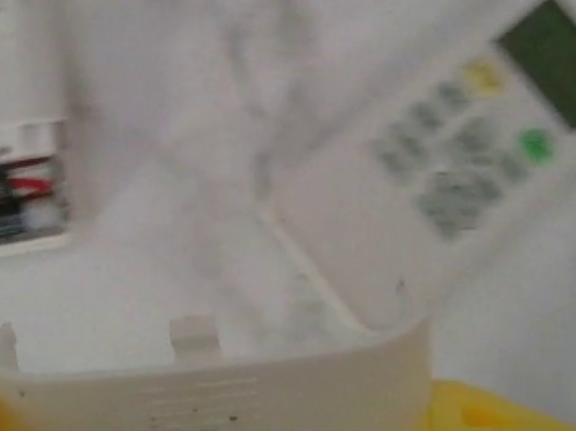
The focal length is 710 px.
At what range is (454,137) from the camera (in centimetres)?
21.7

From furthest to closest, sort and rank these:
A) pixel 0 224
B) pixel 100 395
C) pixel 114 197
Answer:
pixel 114 197
pixel 0 224
pixel 100 395

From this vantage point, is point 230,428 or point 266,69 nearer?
point 230,428

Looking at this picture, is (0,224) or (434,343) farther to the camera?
(434,343)

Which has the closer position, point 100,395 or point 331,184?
point 100,395

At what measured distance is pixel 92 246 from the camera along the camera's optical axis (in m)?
0.21

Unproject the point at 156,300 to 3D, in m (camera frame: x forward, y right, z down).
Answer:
(0.215, -0.040, 0.025)

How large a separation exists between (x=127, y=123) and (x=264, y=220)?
0.171ft

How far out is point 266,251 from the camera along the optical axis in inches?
8.73

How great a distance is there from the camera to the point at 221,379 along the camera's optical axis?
0.273ft

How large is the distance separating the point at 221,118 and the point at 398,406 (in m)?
0.15

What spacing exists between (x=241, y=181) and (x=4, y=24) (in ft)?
0.28

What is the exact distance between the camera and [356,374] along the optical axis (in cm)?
8.6

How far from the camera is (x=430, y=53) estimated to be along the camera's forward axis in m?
0.23

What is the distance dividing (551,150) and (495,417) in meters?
0.16

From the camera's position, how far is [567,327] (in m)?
0.24

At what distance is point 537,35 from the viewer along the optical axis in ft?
0.74

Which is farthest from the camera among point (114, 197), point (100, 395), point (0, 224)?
point (114, 197)

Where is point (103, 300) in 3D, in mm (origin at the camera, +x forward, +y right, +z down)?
(212, -55, 25)

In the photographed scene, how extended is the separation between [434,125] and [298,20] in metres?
0.06

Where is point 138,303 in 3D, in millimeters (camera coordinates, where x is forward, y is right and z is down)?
(214, -45, 26)

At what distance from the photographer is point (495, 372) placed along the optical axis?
23.3 centimetres
